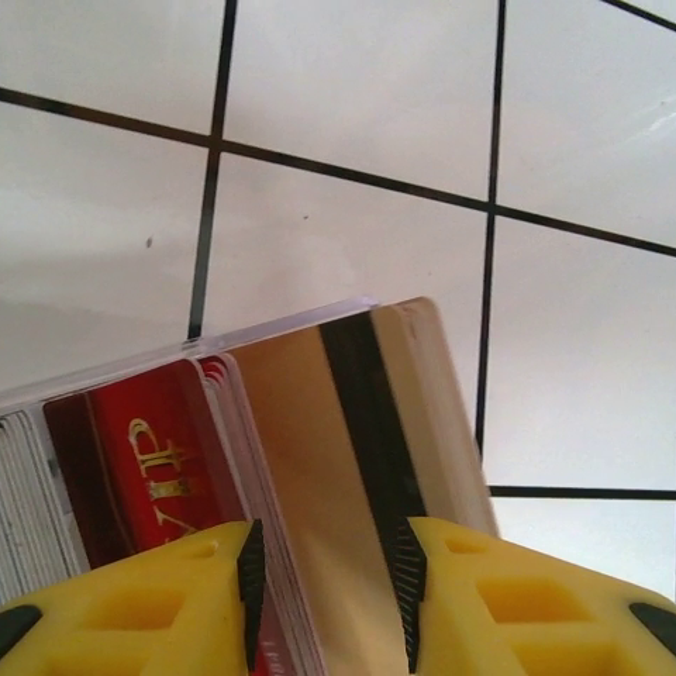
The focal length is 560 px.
Relative to the jaws, the side-to-side position of the red card at (144, 458) is 3 centimeters left.
The separation between the fingertips and the tan-gold card at (348, 423) measures 2 centimeters.
The camera is separated from the red card at (144, 458) by 10 centimeters.
